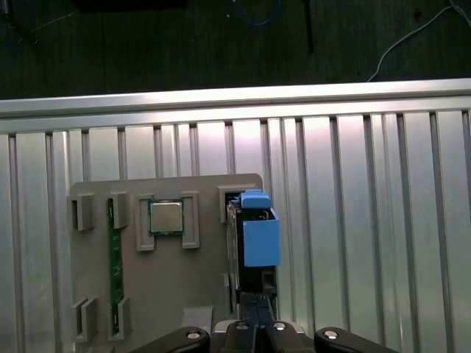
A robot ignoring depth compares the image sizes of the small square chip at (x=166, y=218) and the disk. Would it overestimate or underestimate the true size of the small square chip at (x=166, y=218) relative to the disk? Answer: underestimate
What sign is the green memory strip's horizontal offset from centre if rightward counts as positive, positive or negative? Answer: negative
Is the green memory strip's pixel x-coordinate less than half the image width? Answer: yes
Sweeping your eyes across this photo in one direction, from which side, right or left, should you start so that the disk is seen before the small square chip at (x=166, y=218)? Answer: right
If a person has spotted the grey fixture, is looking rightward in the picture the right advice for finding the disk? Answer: yes
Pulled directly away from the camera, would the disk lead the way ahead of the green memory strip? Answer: no
